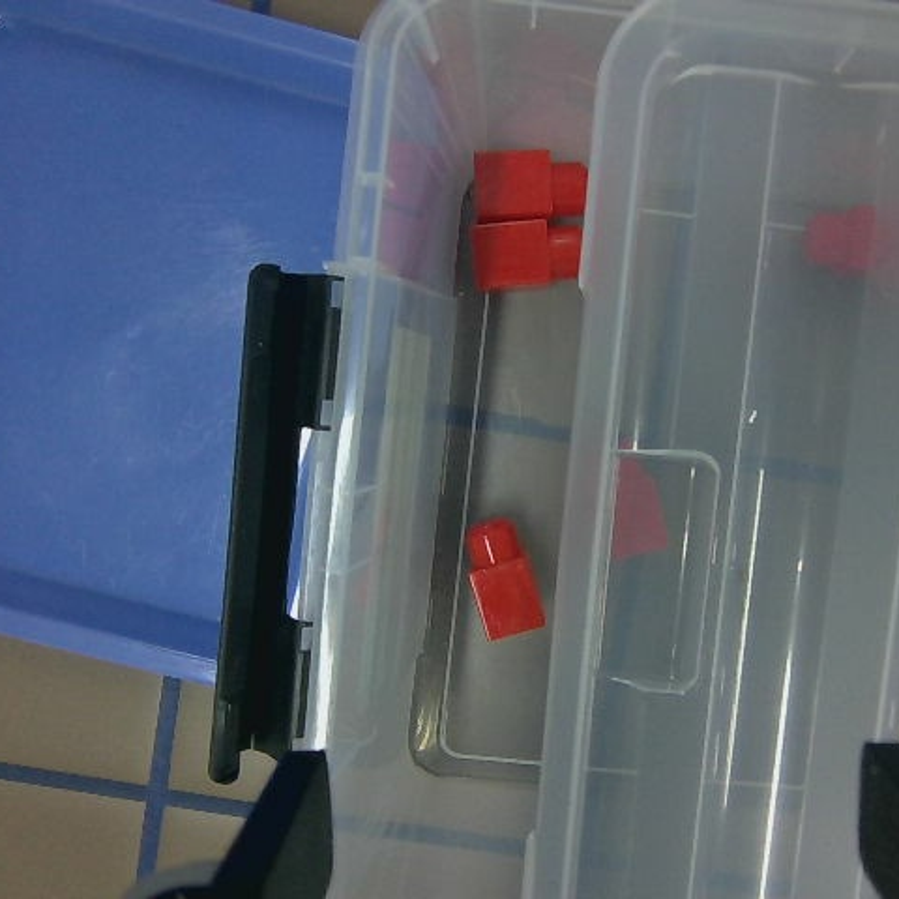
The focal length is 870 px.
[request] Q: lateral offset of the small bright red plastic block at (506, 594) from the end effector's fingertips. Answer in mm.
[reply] 22 millimeters to the left
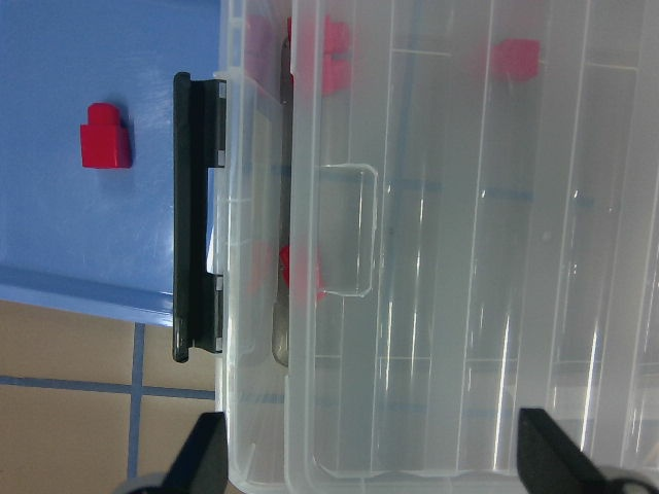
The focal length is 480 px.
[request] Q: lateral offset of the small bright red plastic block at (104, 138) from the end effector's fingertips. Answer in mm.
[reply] 213 millimeters to the left
